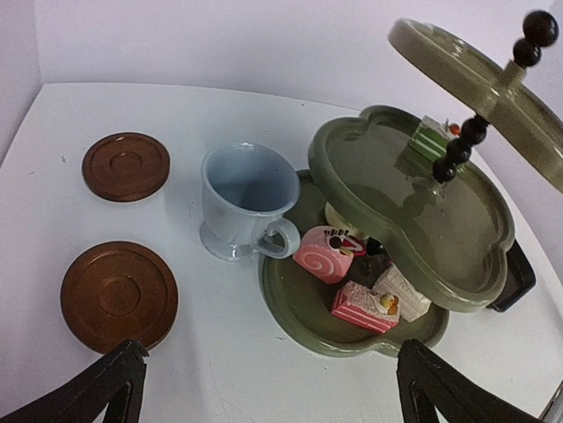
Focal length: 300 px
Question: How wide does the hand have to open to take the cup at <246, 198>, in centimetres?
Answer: Close to 8 cm.

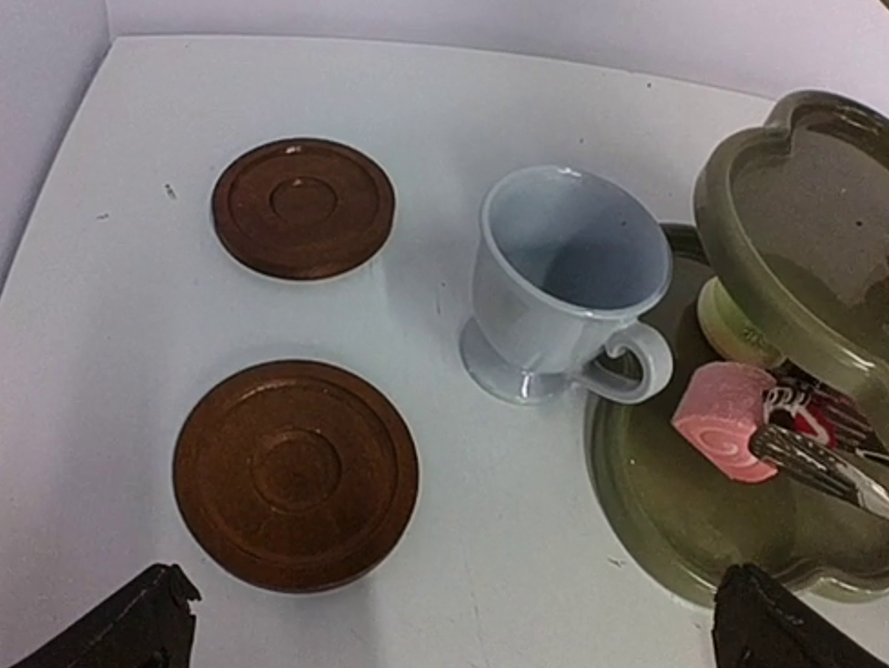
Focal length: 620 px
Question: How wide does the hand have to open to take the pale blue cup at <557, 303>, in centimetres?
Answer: Close to 8 cm.

